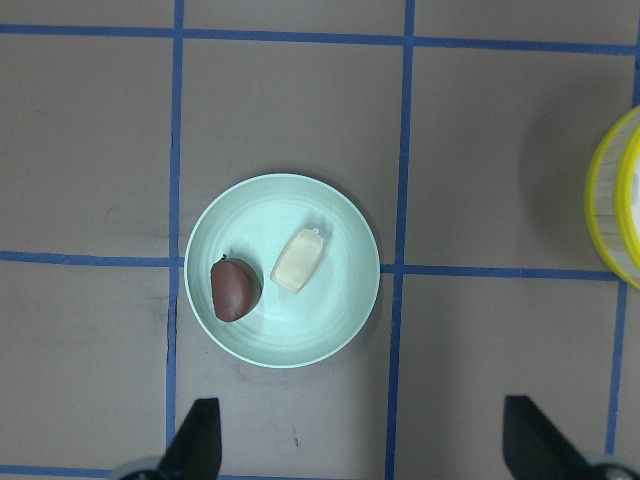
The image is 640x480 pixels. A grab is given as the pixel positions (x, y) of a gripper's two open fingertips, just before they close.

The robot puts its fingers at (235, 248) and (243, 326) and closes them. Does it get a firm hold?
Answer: Yes

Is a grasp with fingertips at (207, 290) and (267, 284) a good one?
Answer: Yes

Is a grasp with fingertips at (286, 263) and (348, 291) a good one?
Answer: No

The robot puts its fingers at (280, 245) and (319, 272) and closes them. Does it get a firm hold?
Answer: Yes

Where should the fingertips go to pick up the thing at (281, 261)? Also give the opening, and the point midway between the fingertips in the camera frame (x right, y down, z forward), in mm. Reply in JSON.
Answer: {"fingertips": [[276, 241], [325, 271]], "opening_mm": 59, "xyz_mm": [-24, 18, 479]}

